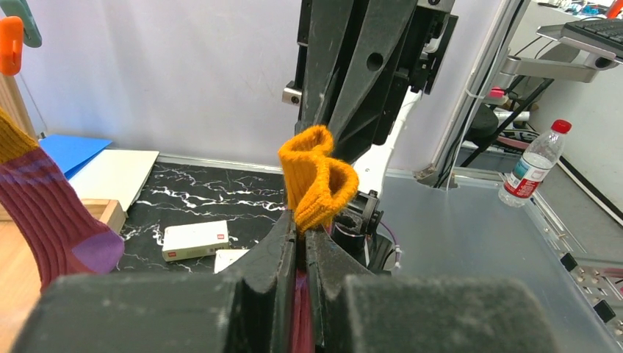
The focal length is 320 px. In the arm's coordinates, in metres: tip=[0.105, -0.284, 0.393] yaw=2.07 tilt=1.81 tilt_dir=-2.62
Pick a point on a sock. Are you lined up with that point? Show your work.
Sock: pixel (321, 178)
Spot straight below the gripper: (300, 217)
Error right in the picture ≈ 0.005 m
Error up in the picture ≈ -0.010 m (as if seen from straight overhead; perspective puts the point's pixel above the landing spot)
Picture right, in the arm's axes = (cos(yaw), sin(yaw)) = (cos(2.07), sin(2.07)) = (-0.479, 0.878)
Picture up, in the arm's axes = (-sin(yaw), cos(yaw)) = (-0.878, -0.479)
Move = error right × picture right + error up × picture up = 0.005 × (-0.479, 0.878) + (-0.010) × (-0.878, -0.479) = (0.006, 0.009) m
Target = tip + move = (0.105, -0.284) + (0.006, 0.009) = (0.111, -0.275) m
Length of the move = √(0.006² + 0.009²) = 0.011 m
Lined up (within 0.02 m)? 0.011 < 0.02, so yes
